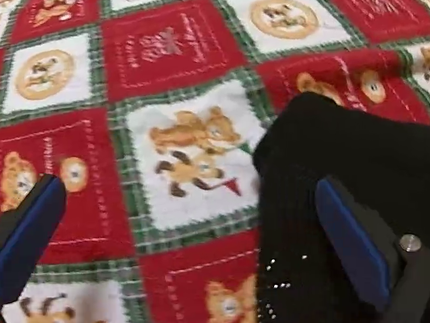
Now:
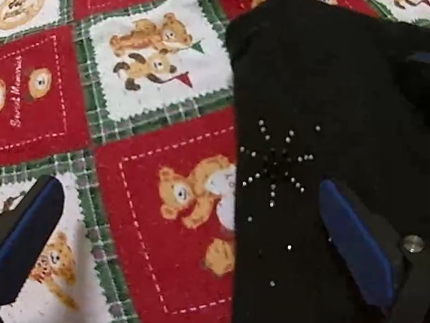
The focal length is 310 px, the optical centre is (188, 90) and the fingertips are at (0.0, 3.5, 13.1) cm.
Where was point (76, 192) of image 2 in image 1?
[121, 302]
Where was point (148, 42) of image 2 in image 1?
[193, 139]
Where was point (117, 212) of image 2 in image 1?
[164, 322]
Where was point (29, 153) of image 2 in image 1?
[67, 255]
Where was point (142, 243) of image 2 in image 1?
out of view
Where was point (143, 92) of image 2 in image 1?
[189, 200]
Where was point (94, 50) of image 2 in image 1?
[133, 143]
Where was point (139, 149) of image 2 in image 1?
[187, 263]
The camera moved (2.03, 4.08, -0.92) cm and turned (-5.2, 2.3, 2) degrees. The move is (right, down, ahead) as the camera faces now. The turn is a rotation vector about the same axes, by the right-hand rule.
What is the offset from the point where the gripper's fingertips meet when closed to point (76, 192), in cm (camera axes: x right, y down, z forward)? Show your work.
Match in image 1: (121, 302)
Lens distortion: too large to triangulate
Depth by eye ≈ 13.6 cm
Right of the camera ≈ -5.4 cm
Down from the camera ≈ 4.9 cm
Offset = (right, down, depth) − fingertips = (-5.4, 4.9, 13.6) − (0.0, 3.5, 13.1) = (-5.4, 1.4, 0.5) cm
Would the fingertips close on that exact spot? no
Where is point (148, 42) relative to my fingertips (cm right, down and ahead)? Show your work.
Match in image 1: (193, 139)
Lens distortion: small
With the camera's turn undone = (193, 139) rotated by (5.2, -2.3, -2) degrees = (182, 111)
Disparity in y = 111 − 42 = 69 px
Pixels from centre = 111 − 90 = 21 px
Depth = (focal length × move down − pixels from centre × move ahead) / disparity = (310 × 4.08 − 21 × (-0.92)) / 69 = (1264.8 − (-19.32)) / 69 = 1284.12 / 69 = 18.6 cm
Right of the camera = (x − centre x) × depth / focal length = (148 − 188) × 18.6 / 310 = -2.4 cm
Down from the camera = (y − centre y) × depth / focal length = (42 − 90) × 18.6 / 310 = -2.9 cm
Offset = (right, down, depth) − fingertips = (-2.4, -2.9, 18.6) − (0.0, 3.5, 13.1) = (-2.4, -6.4, 5.5) cm
Would the fingertips close on that exact spot? no
